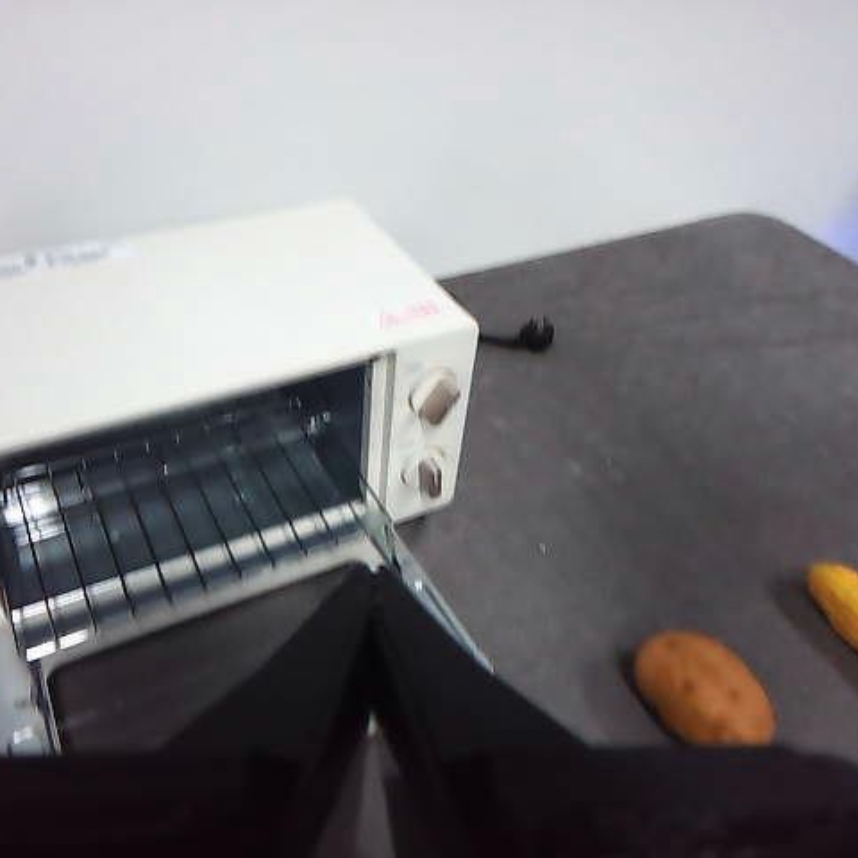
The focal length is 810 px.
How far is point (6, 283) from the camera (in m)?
0.554
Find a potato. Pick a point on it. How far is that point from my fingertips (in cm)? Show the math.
Where the fingertips would meet: at (375, 625), depth ≈ 12.3 cm
Potato: at (706, 696), depth ≈ 50.5 cm
Forward = object depth - fingertip depth = 50.5 - 12.3 = 38.2 cm
Right of the fingertips ≈ 20.8 cm
Down from the fingertips ≈ 13.5 cm
Total distance = √(forward² + right² + down²) = √(38.2² + 20.8² + 13.5²) = 45.5 cm
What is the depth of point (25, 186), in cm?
72.3
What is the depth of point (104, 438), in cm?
65.3
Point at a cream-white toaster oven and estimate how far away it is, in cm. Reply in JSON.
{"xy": [59, 504], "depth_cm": 62.0}
